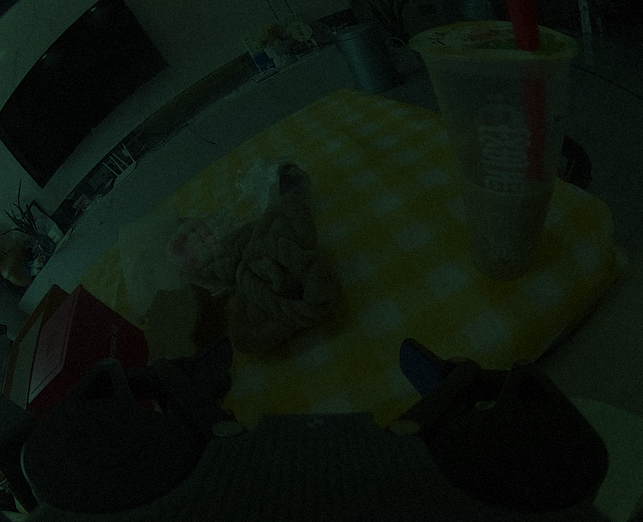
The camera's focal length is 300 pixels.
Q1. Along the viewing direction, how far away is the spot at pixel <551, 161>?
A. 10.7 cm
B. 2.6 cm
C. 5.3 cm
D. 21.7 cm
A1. A

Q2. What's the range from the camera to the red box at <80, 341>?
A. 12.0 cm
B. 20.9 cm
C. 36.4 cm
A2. B

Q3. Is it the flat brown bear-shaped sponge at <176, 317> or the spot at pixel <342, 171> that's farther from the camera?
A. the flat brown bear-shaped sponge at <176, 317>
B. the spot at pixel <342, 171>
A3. B

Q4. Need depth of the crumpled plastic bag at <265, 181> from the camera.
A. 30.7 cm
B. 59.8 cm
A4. A

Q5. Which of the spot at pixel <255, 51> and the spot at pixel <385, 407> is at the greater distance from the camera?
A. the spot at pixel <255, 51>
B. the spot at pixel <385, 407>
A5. A

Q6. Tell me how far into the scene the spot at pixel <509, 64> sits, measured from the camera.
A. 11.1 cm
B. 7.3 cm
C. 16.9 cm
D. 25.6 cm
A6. B

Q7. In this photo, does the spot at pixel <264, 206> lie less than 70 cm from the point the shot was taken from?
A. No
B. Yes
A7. B

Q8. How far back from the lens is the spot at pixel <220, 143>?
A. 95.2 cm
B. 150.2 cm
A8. B

